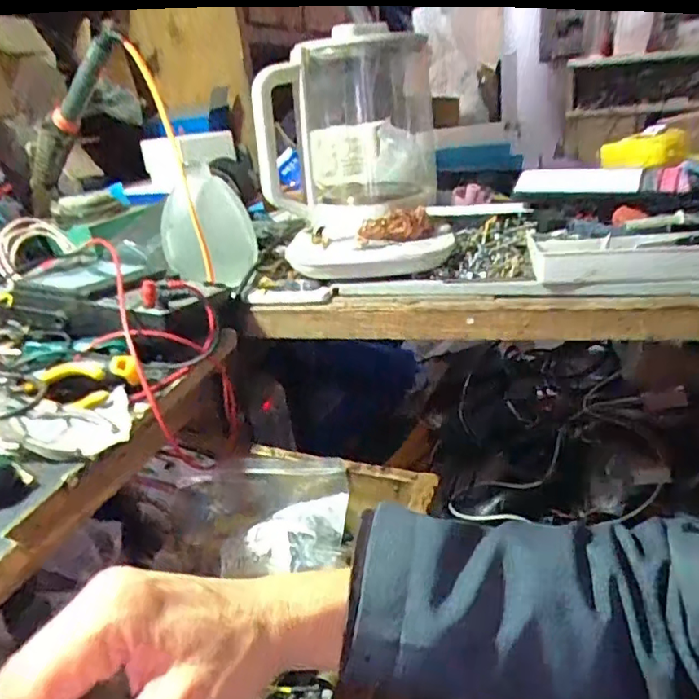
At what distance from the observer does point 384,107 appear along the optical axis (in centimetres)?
64.6

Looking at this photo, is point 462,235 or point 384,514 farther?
point 462,235

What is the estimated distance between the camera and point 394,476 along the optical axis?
18.70 inches

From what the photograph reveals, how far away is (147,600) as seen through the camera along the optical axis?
0.256 m

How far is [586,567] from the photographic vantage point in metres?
0.335

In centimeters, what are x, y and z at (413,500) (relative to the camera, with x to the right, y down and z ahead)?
(4.9, 11.6, 45.1)

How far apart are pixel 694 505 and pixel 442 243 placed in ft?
1.454

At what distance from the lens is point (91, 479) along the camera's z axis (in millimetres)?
473

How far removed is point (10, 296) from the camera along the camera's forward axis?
529 mm

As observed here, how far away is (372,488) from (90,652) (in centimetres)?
27.4

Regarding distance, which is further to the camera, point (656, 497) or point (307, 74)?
point (656, 497)

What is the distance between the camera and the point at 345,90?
0.609m

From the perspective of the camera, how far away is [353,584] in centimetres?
30.9

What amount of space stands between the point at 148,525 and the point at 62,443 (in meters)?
0.148

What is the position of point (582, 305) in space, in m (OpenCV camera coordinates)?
(0.193, -0.036, 0.484)

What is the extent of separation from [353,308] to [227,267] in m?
0.163

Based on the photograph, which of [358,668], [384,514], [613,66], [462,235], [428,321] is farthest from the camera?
[613,66]

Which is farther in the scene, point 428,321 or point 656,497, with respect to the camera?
point 656,497

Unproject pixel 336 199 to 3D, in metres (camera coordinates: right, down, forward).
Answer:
(-0.014, -0.160, 0.623)

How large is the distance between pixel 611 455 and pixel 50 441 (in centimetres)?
66.4

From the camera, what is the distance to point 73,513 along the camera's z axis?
45.9cm

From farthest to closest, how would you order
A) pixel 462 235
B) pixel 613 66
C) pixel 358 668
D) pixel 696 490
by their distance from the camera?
pixel 613 66 > pixel 696 490 > pixel 462 235 > pixel 358 668

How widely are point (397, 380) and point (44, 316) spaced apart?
1.793 ft
